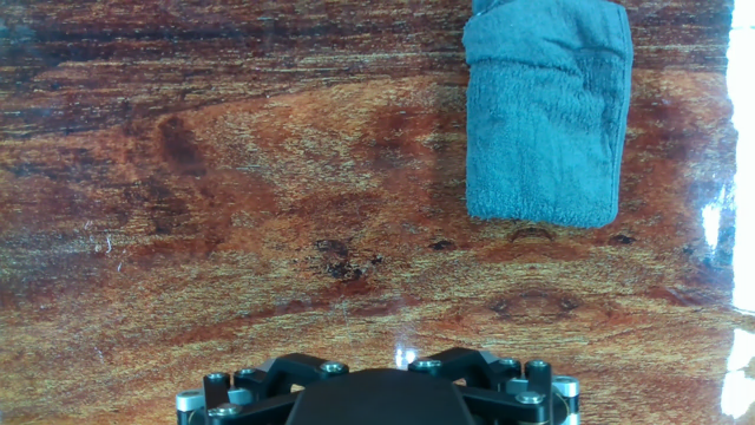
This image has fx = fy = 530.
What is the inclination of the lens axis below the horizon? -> 89°.
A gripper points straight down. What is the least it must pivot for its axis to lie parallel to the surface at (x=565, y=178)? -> 73°.
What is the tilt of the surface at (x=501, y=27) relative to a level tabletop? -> 15°.
